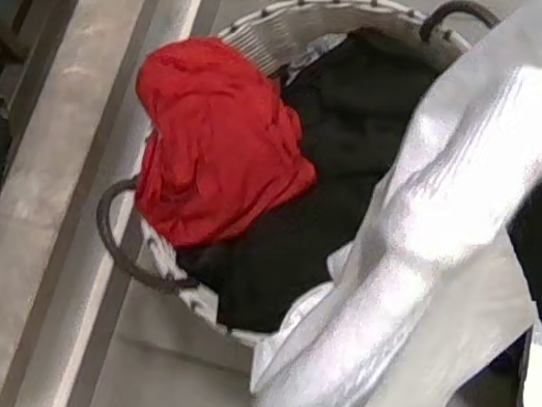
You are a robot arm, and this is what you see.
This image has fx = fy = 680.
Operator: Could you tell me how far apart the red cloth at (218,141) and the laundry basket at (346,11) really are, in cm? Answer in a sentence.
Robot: The laundry basket at (346,11) lies at a distance from the red cloth at (218,141) of about 21.2 centimeters.
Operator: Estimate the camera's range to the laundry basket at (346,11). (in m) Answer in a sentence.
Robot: Along the camera's viewing axis, the laundry basket at (346,11) is 0.736 meters out.
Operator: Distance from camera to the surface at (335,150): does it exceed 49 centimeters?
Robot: Yep.
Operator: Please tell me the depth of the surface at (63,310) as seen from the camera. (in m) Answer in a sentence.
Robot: The surface at (63,310) sits 0.858 meters from the camera.
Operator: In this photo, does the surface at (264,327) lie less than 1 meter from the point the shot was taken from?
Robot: Yep.
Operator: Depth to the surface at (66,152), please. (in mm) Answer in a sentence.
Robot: Looking through the camera, the surface at (66,152) is about 793 millimeters away.
